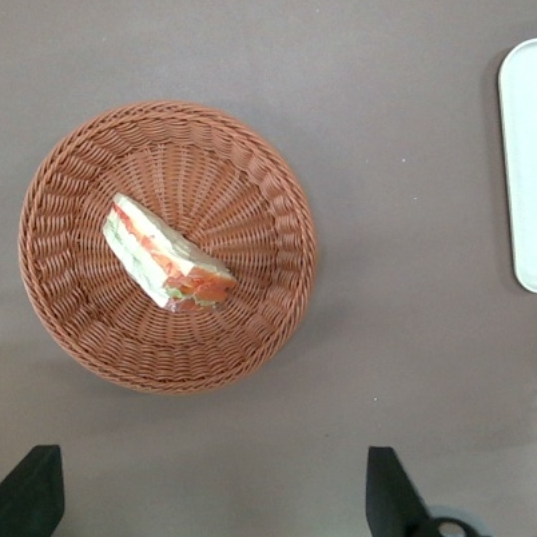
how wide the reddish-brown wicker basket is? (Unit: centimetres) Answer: Just about 29 cm.
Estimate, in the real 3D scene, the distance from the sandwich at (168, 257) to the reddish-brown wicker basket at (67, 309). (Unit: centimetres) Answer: 16 cm
